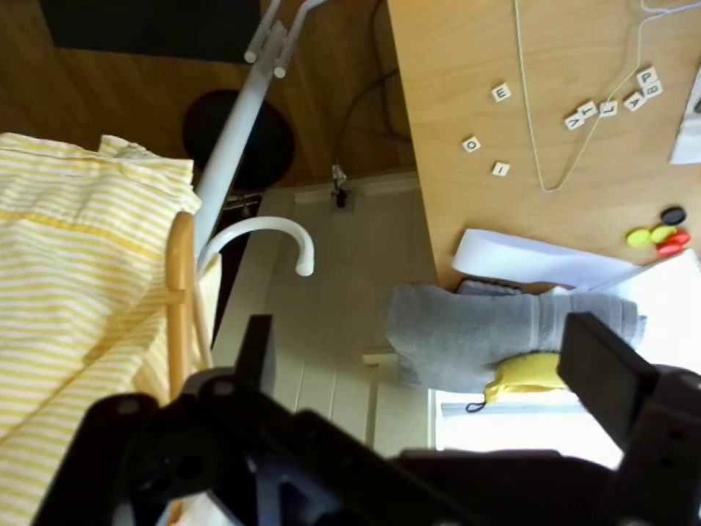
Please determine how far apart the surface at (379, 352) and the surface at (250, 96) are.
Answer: 64.2 centimeters
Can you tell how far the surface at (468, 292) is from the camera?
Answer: 92.7 centimeters
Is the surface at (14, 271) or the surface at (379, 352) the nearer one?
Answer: the surface at (14, 271)
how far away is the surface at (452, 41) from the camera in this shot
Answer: 64.6 centimeters
